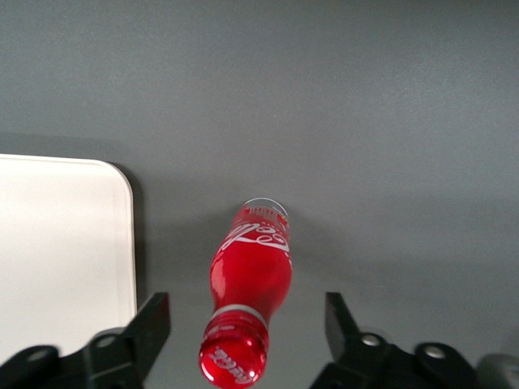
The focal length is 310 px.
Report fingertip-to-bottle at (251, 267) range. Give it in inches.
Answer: 0.7 inches.
